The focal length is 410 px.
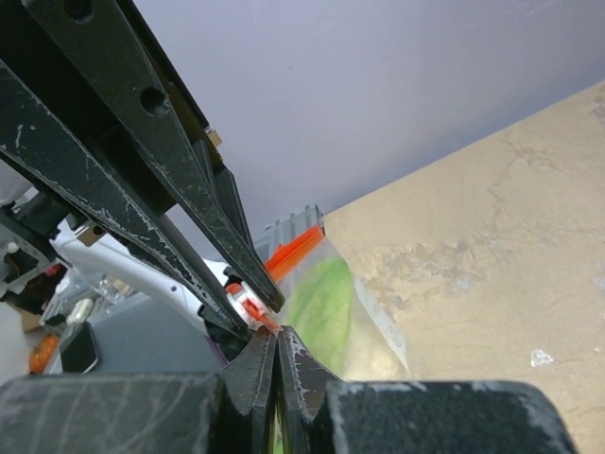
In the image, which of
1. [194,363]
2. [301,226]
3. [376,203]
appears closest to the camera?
[194,363]

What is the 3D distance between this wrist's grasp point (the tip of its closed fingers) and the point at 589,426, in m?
0.30

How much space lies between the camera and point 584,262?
398 mm

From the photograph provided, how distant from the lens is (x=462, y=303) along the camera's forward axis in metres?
0.43

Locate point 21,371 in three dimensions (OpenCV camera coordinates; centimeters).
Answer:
(-173.4, 88.8, 241.2)

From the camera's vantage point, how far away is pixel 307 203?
27.53 inches

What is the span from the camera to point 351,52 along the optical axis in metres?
0.55

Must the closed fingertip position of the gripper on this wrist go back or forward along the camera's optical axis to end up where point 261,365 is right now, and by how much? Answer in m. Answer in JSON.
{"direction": "back", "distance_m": 0.049}

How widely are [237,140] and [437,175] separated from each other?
0.30 meters

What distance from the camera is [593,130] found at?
508mm

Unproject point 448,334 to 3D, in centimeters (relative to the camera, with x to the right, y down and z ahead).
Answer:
(14.7, 10.8, 41.8)

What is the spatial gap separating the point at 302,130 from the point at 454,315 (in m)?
0.34

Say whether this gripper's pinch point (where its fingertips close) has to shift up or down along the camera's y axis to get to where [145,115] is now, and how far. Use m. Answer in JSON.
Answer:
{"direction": "up", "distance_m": 0.073}

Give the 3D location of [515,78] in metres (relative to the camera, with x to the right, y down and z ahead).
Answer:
(0.295, -0.206, 0.581)

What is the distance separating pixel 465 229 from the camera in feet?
1.64

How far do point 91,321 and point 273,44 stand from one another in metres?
0.65

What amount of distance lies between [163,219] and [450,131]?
1.881 feet

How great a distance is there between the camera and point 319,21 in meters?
0.53

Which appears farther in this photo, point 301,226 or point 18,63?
point 301,226

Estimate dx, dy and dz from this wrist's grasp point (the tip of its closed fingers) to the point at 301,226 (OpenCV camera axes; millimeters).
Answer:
(6, -38, 527)

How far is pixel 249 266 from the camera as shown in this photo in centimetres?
14.2

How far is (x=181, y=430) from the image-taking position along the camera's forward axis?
2.9 cm

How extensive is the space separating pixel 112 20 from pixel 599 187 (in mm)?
496

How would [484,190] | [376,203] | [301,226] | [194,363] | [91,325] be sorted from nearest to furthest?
[484,190] → [194,363] → [376,203] → [301,226] → [91,325]

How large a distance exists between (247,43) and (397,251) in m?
0.34

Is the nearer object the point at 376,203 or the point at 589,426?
the point at 589,426

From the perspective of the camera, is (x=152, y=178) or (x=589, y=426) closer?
(x=152, y=178)
